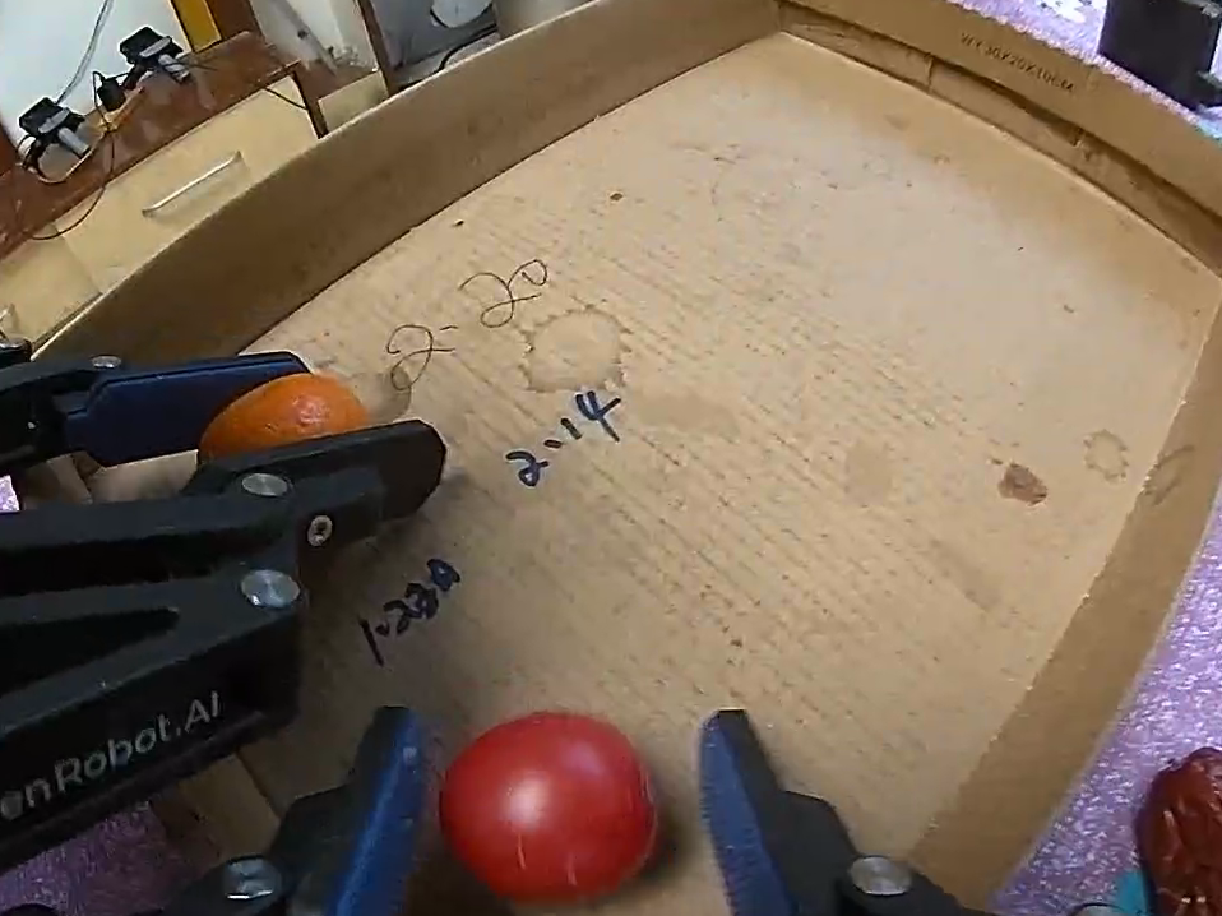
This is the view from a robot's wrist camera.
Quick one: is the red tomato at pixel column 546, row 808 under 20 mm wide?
nope
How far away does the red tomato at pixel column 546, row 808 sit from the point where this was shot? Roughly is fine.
About 10 cm.
